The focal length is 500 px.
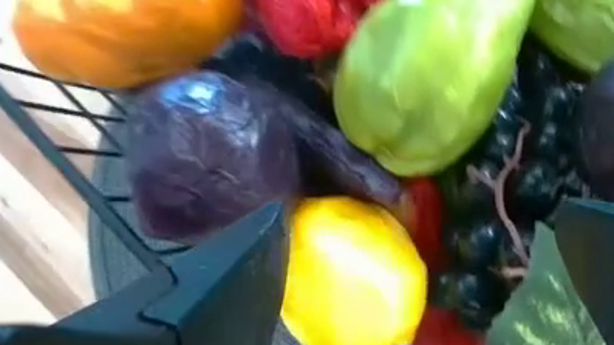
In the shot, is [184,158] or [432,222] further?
[432,222]

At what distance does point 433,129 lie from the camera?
15.8 centimetres

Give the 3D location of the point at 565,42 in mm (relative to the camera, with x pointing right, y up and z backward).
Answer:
(104, 52, -186)

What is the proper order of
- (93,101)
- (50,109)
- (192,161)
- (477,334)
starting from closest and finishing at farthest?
(192,161)
(477,334)
(50,109)
(93,101)

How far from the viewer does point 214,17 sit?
203 mm

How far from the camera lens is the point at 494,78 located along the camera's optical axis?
0.521 feet

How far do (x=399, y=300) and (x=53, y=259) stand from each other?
0.25m

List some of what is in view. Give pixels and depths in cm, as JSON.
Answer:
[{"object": "lemon", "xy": [345, 280], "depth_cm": 16.9}, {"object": "green pear", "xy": [440, 50], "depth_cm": 15.2}]

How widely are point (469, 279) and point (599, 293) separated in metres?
0.09

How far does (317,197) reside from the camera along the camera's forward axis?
0.635 feet

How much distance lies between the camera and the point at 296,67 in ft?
0.75

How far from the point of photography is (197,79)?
0.17 meters

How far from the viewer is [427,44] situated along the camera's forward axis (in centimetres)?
15.3

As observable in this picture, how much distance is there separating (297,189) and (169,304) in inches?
4.66

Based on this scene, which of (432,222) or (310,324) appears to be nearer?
(310,324)

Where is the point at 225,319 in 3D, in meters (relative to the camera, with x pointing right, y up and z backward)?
(-0.011, -0.020, -0.074)

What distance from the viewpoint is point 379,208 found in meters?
0.19

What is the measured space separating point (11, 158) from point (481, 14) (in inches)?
12.71
